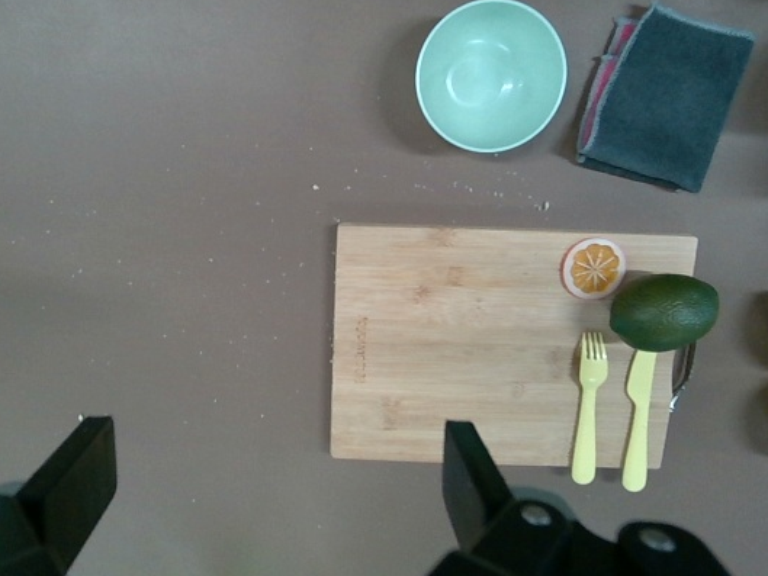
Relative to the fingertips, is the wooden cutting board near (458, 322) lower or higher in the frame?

Higher.

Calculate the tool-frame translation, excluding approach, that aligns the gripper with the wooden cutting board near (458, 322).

Right: 143 mm and down: 70 mm.

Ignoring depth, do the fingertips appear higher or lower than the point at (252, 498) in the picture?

Higher.

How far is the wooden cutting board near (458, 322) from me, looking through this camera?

530 mm.

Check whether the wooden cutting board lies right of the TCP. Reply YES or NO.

YES.

